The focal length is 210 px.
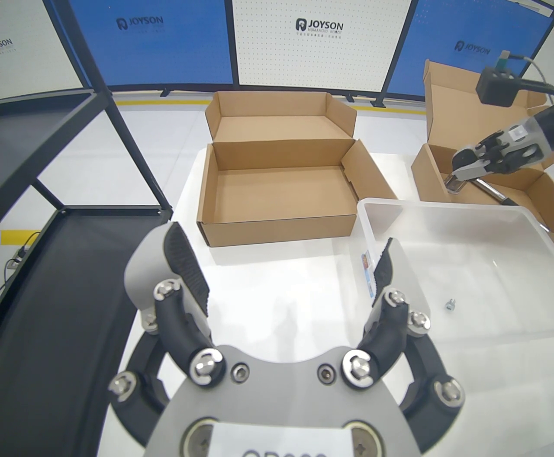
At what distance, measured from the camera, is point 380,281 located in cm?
9.9

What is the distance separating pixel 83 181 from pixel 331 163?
1.574 m

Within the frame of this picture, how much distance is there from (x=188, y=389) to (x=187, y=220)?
1.168 feet

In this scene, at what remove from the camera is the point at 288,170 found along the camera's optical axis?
474 millimetres

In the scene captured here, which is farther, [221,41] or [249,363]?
[221,41]

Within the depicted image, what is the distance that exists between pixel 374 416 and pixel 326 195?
0.405 m

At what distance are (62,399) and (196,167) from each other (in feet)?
1.687

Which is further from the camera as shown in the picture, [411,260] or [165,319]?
[411,260]

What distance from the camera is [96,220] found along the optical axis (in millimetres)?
610

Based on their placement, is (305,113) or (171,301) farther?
(305,113)

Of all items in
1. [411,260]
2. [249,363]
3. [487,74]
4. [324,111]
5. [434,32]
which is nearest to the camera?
[249,363]

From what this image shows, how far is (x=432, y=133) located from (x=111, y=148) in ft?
6.297

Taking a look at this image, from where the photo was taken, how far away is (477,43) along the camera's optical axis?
1.521m

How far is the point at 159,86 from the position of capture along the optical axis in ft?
6.117

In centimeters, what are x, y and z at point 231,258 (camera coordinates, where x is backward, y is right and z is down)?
(-33.7, -6.8, 4.6)

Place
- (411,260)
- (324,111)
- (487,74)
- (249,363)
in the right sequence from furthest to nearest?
(324,111), (411,260), (487,74), (249,363)

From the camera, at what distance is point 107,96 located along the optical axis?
377 millimetres

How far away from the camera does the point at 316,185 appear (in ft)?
1.469

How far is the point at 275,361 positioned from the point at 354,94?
225.5 cm

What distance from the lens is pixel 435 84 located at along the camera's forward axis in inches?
19.29

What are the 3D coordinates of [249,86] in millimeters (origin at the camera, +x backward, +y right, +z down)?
(-1789, -217, -1262)

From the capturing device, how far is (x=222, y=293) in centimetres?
30.3

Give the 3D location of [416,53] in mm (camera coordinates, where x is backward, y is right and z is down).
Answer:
(-1640, 1223, -1510)
